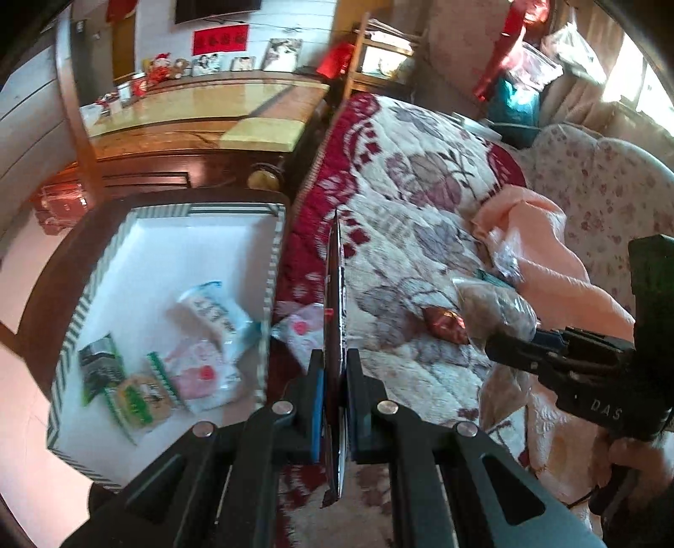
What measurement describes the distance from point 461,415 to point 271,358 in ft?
0.680

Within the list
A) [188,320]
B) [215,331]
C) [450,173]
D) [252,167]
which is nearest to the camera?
[215,331]

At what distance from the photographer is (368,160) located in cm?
45.1

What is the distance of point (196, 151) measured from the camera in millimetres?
475

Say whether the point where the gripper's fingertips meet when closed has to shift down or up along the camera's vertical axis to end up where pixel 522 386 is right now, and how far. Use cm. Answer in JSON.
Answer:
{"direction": "down", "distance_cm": 2.9}

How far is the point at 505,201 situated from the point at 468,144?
197 millimetres

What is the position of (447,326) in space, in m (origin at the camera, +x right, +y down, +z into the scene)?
(0.120, 0.037, 0.252)

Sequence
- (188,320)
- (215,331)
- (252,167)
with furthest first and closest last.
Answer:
(252,167), (188,320), (215,331)

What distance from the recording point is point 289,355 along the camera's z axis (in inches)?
9.66

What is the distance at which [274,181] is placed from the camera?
55.5 cm

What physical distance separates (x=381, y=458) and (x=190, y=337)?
0.691 feet

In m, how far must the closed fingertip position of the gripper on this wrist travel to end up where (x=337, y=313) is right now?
0.030

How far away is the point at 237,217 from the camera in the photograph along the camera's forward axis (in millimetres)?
302

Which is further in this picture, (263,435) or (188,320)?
(188,320)

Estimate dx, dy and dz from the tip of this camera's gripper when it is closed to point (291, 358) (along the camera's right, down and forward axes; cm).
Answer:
(-4.1, 3.0, 11.4)

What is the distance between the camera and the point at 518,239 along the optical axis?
1.214ft

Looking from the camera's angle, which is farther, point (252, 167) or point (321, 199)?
point (252, 167)

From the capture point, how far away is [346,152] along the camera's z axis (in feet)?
1.485

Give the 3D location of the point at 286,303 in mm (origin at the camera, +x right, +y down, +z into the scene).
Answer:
(-51, 13, 283)

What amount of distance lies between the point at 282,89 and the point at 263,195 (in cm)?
79.0

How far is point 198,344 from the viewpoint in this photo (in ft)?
0.665

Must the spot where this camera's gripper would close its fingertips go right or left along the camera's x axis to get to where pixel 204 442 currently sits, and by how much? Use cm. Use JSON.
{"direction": "left", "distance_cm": 3.7}

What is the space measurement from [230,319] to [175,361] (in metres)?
0.065

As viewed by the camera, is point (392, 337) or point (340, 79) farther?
point (340, 79)

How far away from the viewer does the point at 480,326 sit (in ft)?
0.483

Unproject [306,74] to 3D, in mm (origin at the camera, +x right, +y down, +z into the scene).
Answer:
(-174, -1426, 1257)

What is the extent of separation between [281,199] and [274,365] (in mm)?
244
